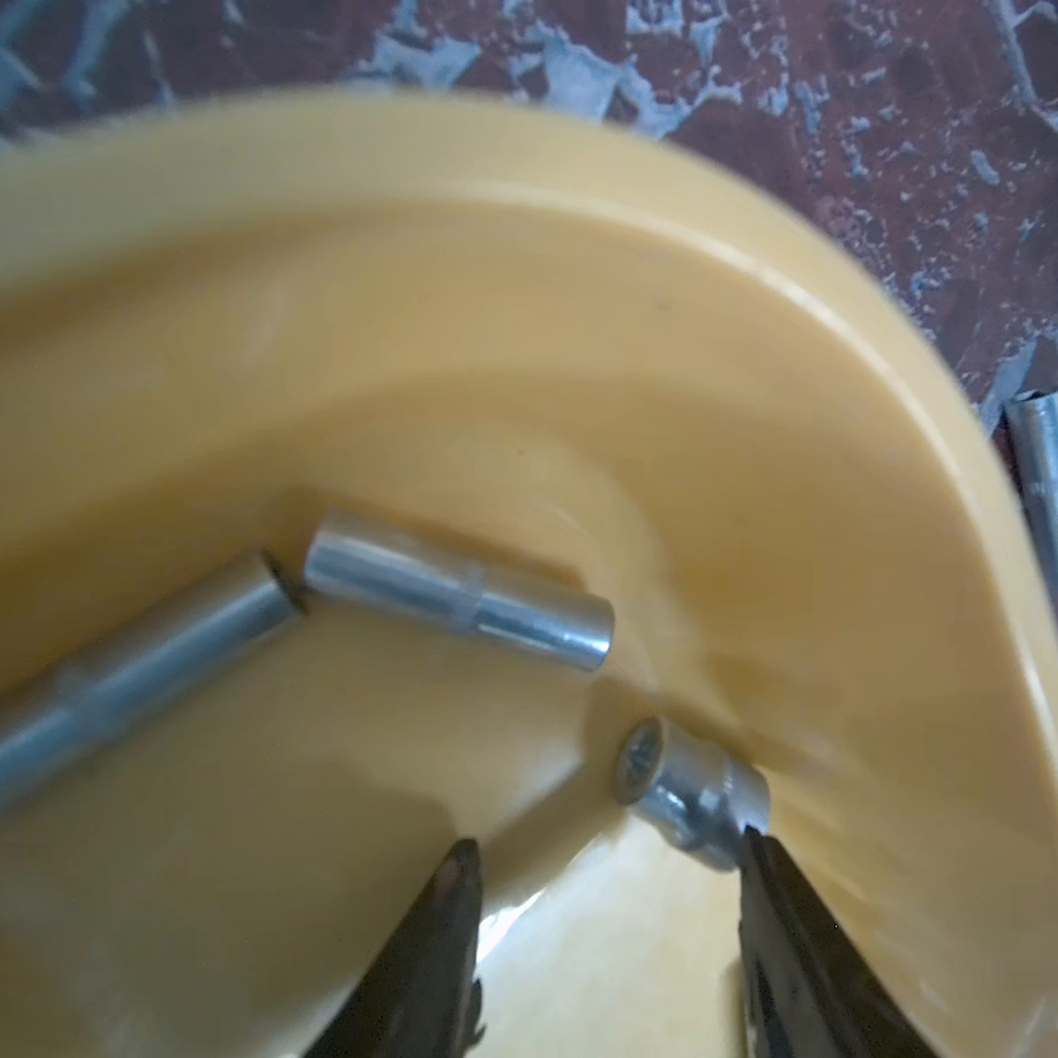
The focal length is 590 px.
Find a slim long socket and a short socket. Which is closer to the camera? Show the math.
Slim long socket: at (79, 698), depth ≈ 7.1 cm
Short socket: at (701, 791), depth ≈ 9.8 cm
Comparison: 7.1 < 9.8
Closer: slim long socket
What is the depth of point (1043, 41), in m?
0.147
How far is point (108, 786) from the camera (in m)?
0.080
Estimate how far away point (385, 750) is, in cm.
9.3
